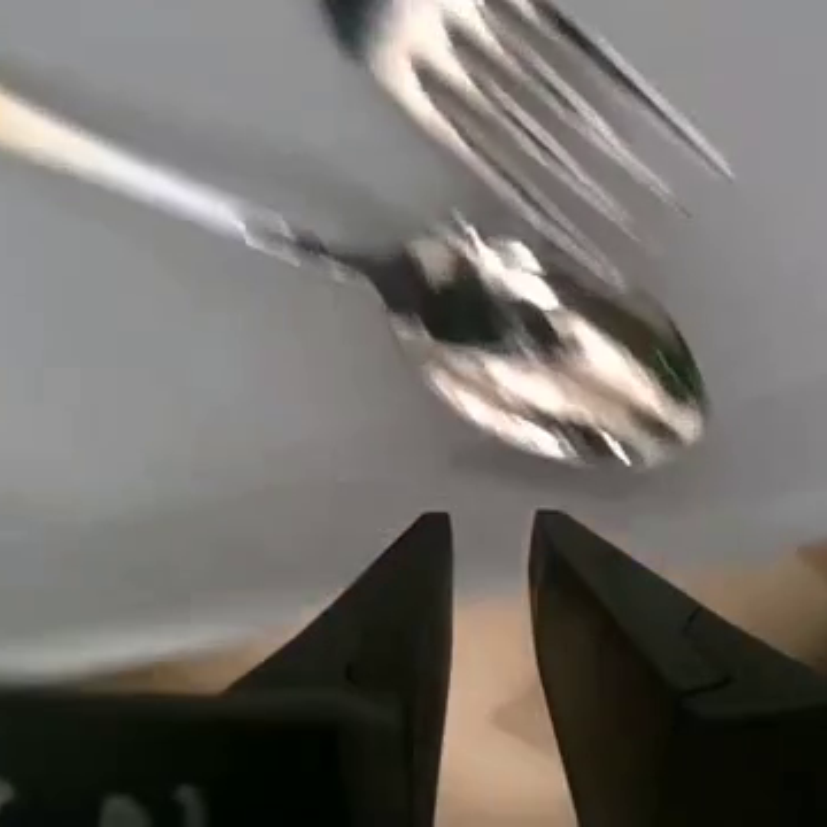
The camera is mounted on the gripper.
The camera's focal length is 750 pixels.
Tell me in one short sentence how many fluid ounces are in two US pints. Two US pints contain 32 US fluid ounces.
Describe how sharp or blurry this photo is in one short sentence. The photo is noticeably blurry, with what looks like motion blur.
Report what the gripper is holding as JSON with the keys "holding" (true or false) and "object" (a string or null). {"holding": false, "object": null}
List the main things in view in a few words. Fork, spoon, grey surface, dark gripper jaws
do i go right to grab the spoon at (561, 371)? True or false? true
